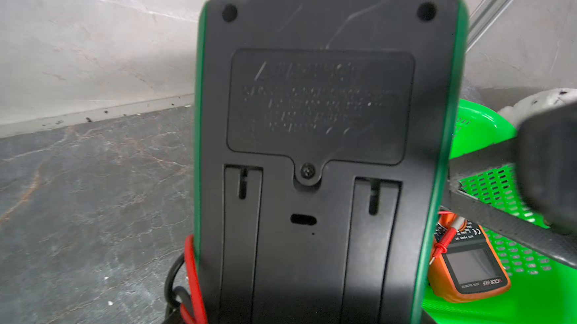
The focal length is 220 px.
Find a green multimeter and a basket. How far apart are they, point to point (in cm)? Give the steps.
Green multimeter: pixel (327, 81), depth ≈ 7.0 cm
Basket: pixel (539, 317), depth ≈ 22.3 cm
Offset across the image ≈ 28.0 cm
Depth offset = 22.3 − 7.0 = 15.3 cm
Total distance = √(offset across the image² + depth offset²) = √(28.0² + 15.3²) = 31.9 cm
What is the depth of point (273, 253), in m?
0.076
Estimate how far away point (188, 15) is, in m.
0.270
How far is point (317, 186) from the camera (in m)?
0.072
